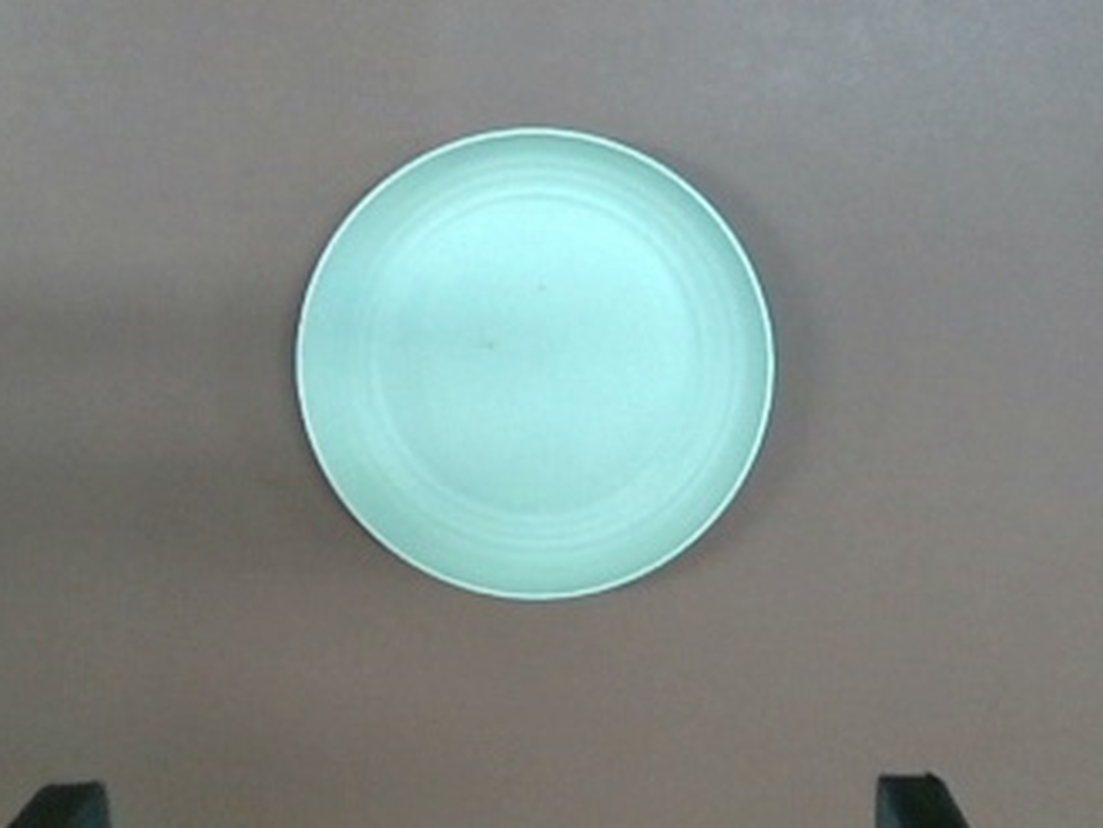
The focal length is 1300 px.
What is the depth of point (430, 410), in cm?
63.0
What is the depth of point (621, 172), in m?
0.60
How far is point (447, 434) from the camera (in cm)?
63.1
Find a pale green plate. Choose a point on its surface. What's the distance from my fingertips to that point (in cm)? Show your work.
Where the fingertips would meet: at (495, 802), depth: about 16.4 cm
Pale green plate: at (531, 333), depth: about 62.5 cm
Forward = object depth - fingertip depth = 62.5 - 16.4 = 46.1 cm
Right of the fingertips: about -1.3 cm
Down from the fingertips: about -5.8 cm
Straight-line distance = sqrt(forward^2 + right^2 + down^2) = sqrt(46.1^2 + (-1.3)^2 + (-5.8)^2) = 46.5 cm
